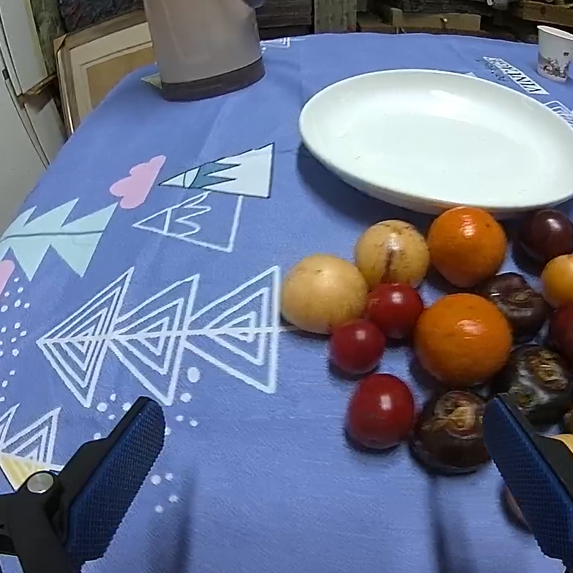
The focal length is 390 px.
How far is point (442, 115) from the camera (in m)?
0.373
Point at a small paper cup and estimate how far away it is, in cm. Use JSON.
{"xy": [556, 46], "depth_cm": 45.2}
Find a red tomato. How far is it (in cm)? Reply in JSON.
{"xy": [356, 341], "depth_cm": 18.2}
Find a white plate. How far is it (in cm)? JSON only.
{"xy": [427, 141], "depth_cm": 33.6}
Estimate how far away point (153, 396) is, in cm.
19.0
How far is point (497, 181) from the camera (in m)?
0.291
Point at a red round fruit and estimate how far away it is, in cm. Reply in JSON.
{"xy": [381, 410], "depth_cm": 15.7}
